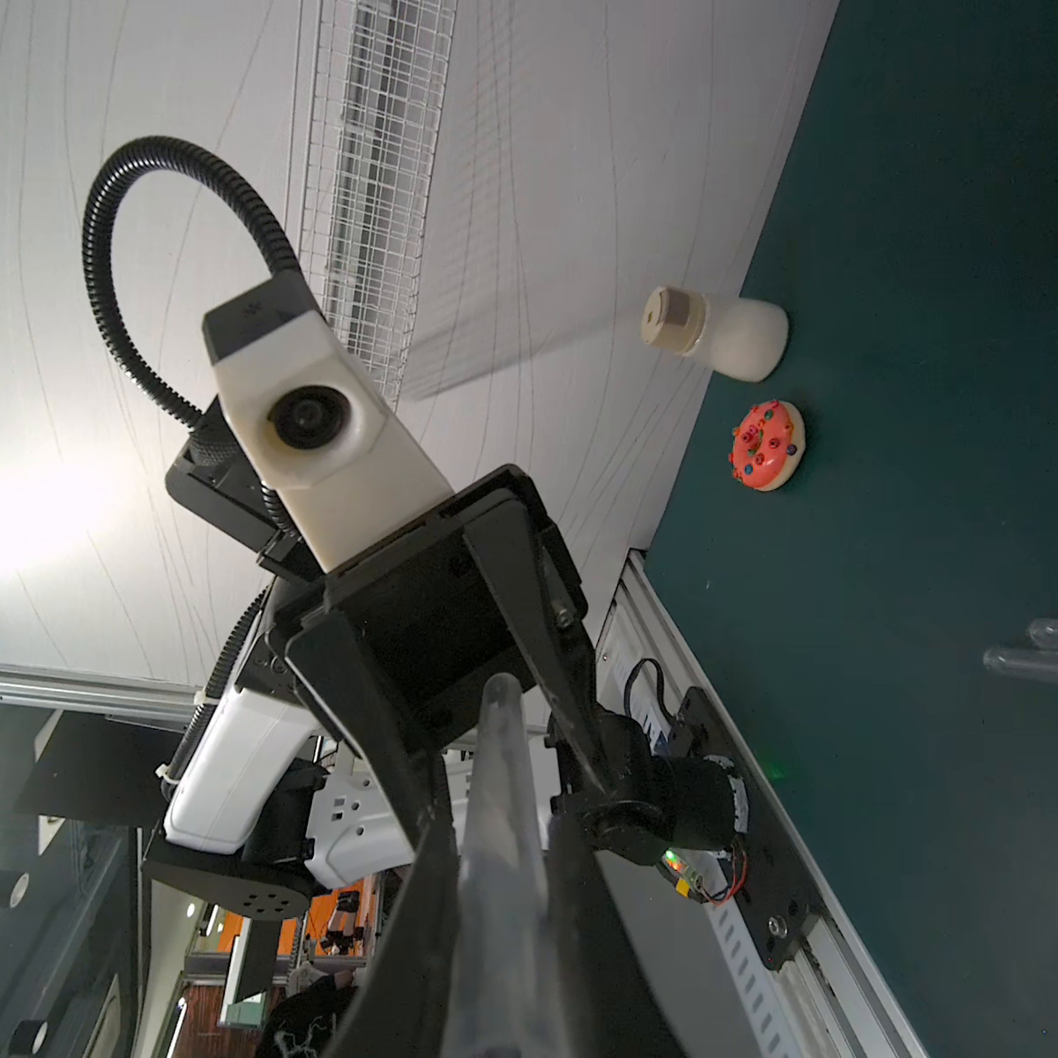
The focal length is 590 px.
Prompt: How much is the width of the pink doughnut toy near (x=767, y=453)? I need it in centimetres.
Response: 5.8 centimetres

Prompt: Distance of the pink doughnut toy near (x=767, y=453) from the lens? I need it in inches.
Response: 18.2 inches

